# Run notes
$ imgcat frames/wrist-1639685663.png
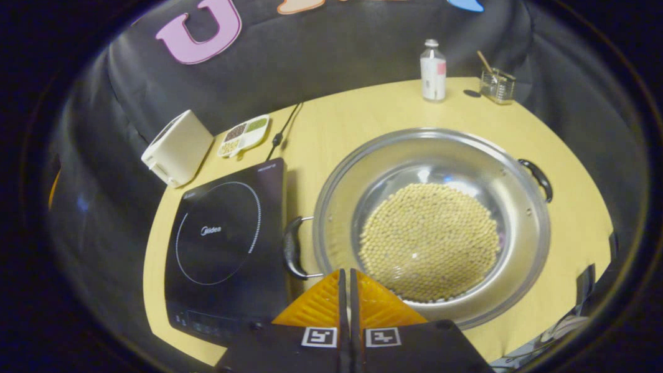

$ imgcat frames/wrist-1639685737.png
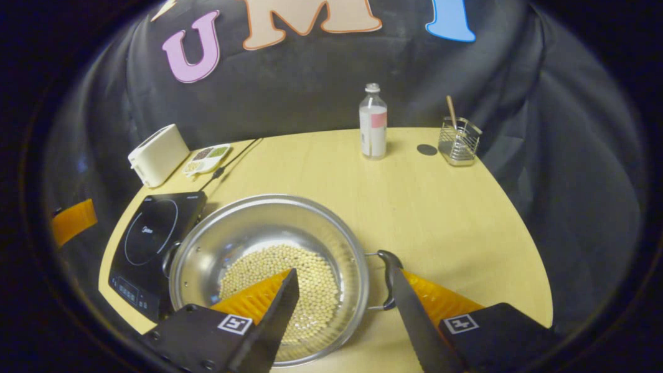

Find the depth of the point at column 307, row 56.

42.7 cm

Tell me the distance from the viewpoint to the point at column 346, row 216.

34.5 cm

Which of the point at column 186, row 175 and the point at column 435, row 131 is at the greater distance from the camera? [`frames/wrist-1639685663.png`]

The point at column 186, row 175

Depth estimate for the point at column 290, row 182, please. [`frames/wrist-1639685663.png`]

37.0 cm

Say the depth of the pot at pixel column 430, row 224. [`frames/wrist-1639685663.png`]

24.0 cm

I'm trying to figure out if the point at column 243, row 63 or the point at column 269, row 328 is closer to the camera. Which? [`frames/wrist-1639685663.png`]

The point at column 269, row 328

